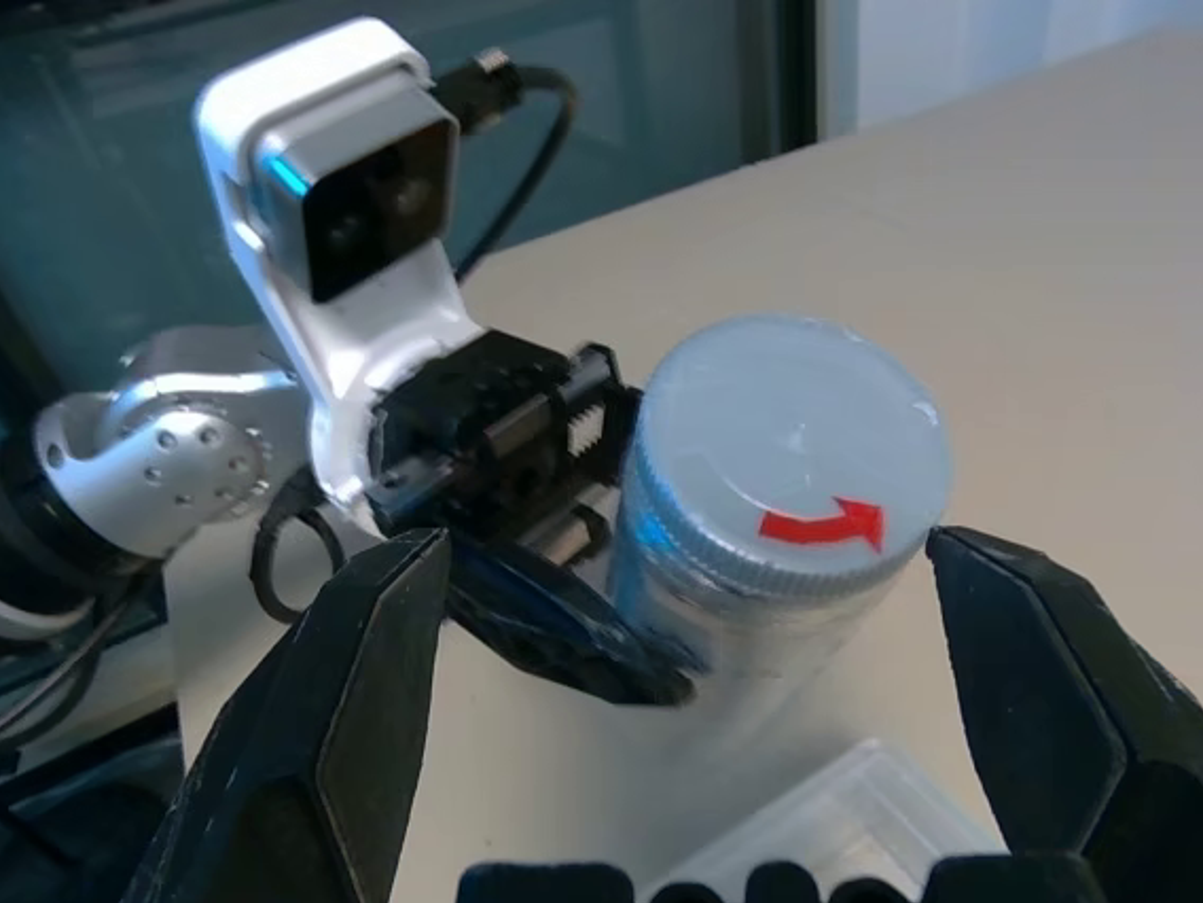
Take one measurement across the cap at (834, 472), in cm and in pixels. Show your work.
Physical size ≈ 5.5 cm
Edges: (640, 407), (941, 508)
Size in the image = √((941 - 640)² + (508 - 407)²) = 317 px
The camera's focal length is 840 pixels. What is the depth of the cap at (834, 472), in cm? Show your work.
Distance = focal length × physical size / size in the image = 840 × 5.5 / 317 = 14.6 cm
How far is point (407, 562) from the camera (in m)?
0.112
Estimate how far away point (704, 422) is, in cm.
15.0
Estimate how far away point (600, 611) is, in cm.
18.1
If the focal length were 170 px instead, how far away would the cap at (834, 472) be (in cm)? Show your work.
Distance = focal length × physical size / size in the image = 170 × 5.5 / 317 = 2.9 cm
